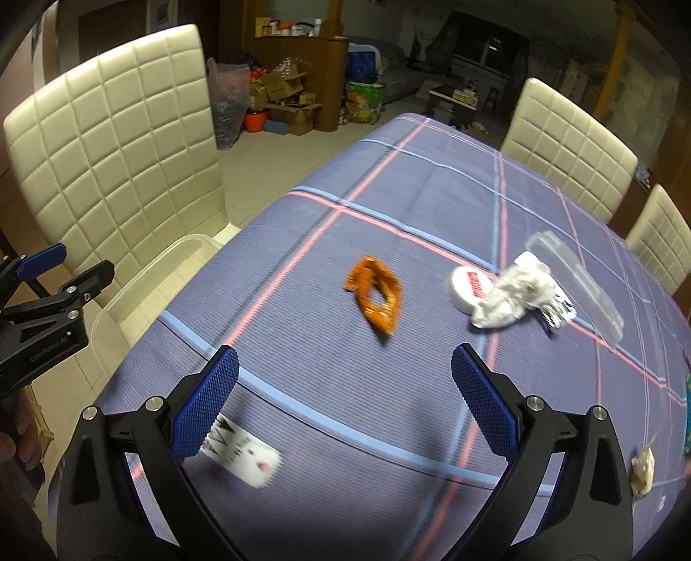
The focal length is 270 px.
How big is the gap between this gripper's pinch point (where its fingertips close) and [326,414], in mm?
40

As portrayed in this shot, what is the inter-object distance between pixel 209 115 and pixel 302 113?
5.769 ft

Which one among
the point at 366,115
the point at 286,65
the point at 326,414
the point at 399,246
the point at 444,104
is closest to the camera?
the point at 326,414

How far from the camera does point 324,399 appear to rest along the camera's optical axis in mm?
137

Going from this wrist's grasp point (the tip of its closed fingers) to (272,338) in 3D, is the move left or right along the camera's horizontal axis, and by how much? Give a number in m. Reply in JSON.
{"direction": "left", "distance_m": 0.045}

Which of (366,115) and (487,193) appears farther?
(366,115)

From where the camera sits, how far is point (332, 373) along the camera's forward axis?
0.483 feet

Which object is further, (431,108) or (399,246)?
(431,108)

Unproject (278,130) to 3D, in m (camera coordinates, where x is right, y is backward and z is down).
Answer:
(-0.564, -1.966, -1.240)

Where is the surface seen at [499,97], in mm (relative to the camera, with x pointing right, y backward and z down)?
(3258, -3936, -3767)

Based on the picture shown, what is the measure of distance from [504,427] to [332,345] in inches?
4.42

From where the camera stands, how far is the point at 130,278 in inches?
16.38

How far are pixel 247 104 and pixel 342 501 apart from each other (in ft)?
7.78

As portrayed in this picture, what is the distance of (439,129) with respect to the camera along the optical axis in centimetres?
42.9

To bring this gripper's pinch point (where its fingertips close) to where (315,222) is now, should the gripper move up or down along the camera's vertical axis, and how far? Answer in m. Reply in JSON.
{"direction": "up", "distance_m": 0.083}

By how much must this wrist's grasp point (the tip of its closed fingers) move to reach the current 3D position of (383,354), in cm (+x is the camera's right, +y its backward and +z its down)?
(2.3, -2.9, 1.1)

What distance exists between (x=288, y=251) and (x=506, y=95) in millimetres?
6163

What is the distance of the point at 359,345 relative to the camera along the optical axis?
0.16m

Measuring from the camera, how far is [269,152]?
1767 mm

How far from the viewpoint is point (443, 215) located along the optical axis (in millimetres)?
253

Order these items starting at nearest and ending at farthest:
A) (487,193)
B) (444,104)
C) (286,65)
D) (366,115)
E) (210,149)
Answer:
1. (487,193)
2. (210,149)
3. (286,65)
4. (366,115)
5. (444,104)

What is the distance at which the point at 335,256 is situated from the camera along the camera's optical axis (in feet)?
0.66

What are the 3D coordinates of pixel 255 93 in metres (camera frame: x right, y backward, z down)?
(-0.728, -1.702, -1.493)

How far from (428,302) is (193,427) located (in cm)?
16.6

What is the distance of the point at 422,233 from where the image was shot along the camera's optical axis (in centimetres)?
23.1

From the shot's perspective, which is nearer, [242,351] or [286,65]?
[242,351]

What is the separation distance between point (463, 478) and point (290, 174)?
1.73m
